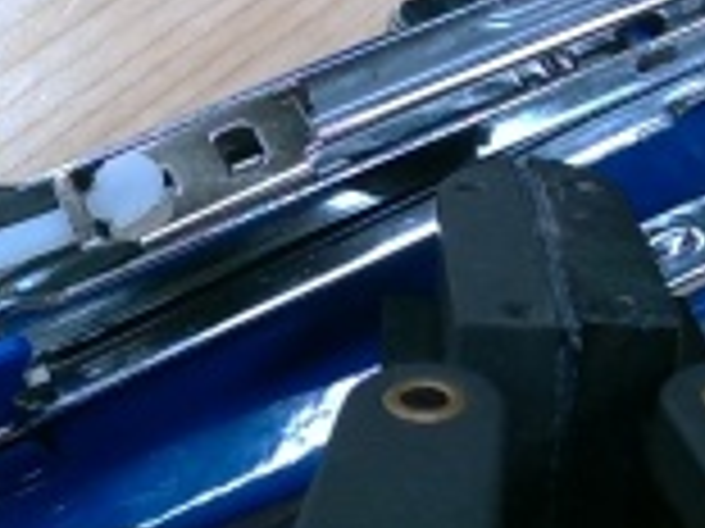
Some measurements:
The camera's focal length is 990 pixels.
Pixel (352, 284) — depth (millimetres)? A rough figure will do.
approx. 105 millimeters
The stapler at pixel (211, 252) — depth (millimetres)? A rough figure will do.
approx. 99 millimeters
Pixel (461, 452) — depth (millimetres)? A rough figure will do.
approx. 66 millimeters
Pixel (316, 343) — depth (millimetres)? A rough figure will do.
approx. 107 millimeters
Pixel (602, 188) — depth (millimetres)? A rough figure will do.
approx. 91 millimeters
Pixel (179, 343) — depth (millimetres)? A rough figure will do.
approx. 101 millimeters
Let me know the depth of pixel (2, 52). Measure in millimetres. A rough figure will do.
approx. 153 millimeters
